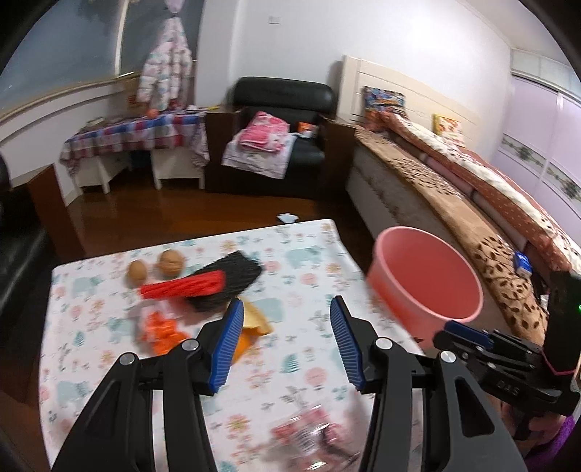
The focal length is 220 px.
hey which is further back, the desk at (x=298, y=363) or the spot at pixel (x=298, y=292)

the spot at pixel (x=298, y=292)

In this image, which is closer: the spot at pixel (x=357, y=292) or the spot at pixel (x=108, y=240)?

the spot at pixel (x=357, y=292)

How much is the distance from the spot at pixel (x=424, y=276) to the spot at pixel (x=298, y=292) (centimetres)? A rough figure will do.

about 30 cm

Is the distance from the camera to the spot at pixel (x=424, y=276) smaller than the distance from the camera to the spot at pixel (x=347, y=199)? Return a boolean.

true

